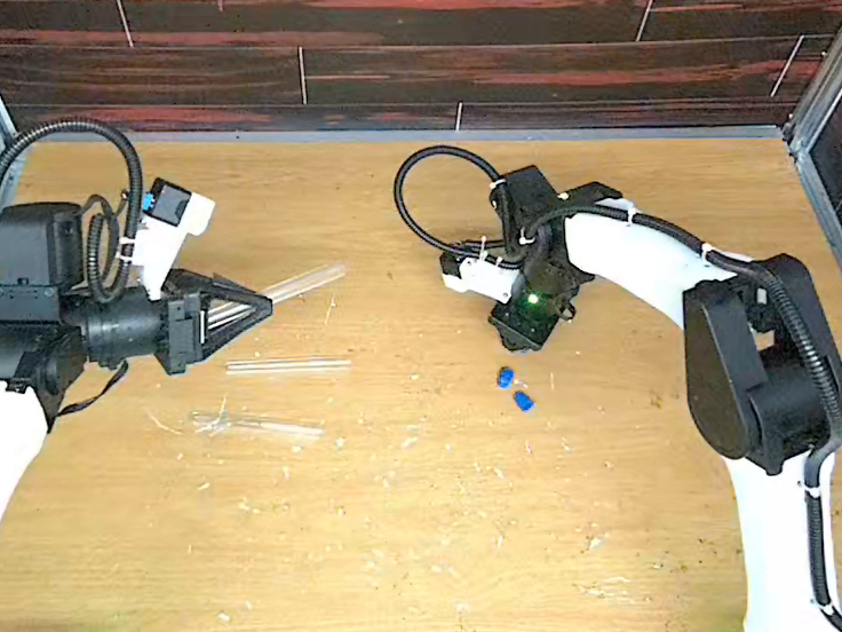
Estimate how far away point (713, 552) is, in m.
0.856
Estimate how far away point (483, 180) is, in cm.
88.0
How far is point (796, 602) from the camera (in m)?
0.621
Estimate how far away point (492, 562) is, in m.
0.849
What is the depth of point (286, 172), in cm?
117.4
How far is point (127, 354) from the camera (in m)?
0.660
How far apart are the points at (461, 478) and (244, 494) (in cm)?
23.3
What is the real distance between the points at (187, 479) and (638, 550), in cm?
47.7
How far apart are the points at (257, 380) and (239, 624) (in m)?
0.264
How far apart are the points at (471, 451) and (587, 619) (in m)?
0.197
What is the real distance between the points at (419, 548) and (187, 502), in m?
0.250
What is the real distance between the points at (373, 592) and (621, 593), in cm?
24.5
